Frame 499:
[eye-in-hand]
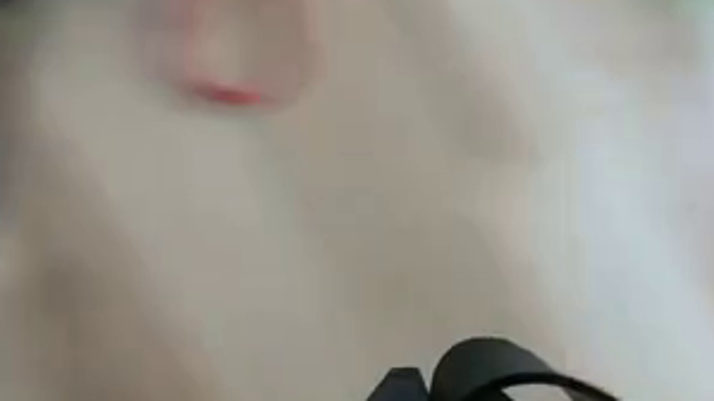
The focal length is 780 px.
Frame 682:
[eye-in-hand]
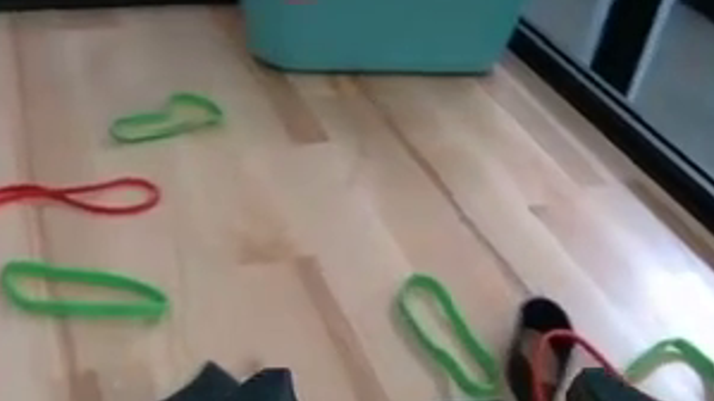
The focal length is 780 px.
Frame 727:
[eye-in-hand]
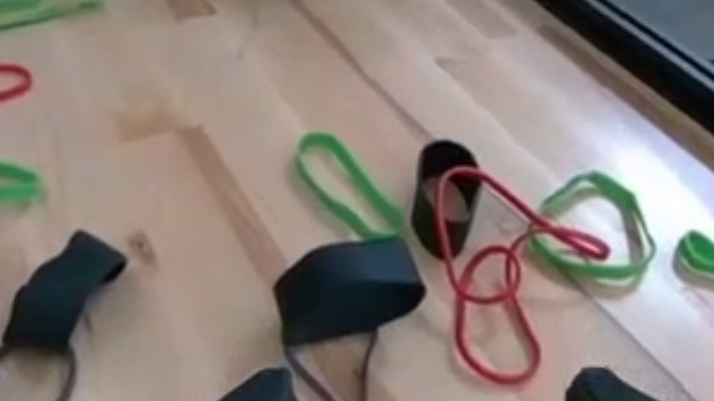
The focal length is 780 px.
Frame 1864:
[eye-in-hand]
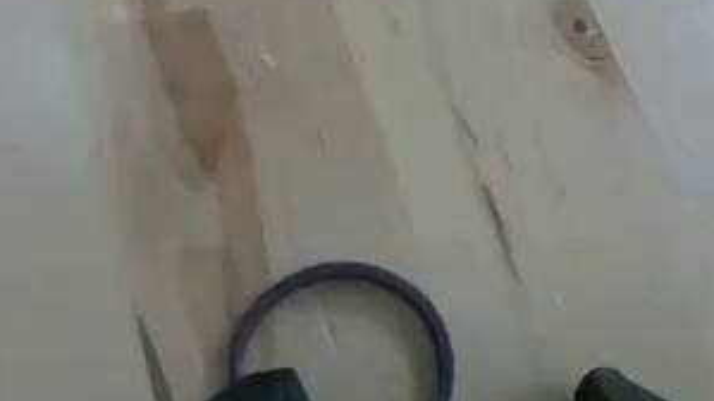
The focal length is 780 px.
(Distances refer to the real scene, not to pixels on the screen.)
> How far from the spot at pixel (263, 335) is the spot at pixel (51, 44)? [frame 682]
Around 297 millimetres.
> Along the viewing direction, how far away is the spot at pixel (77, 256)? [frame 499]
About 161 millimetres.
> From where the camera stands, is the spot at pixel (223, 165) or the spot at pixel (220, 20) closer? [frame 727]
The spot at pixel (223, 165), I think.
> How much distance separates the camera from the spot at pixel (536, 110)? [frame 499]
Maybe 195 millimetres.
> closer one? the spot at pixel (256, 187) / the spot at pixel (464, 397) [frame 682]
The spot at pixel (464, 397) is nearer.
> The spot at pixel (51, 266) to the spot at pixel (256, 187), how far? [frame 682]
Estimated: 114 millimetres.
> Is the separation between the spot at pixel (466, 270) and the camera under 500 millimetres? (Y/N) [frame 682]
Y.
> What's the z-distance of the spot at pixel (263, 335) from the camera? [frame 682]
331 millimetres, roughly.
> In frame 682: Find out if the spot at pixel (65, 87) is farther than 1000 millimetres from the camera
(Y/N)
N.
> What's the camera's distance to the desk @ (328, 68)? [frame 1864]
I'd say 101 millimetres.
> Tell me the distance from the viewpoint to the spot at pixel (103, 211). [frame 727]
That's 309 millimetres.
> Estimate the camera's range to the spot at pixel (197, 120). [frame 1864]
I'd say 96 millimetres.
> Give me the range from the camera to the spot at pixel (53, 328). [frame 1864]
Close to 84 millimetres.
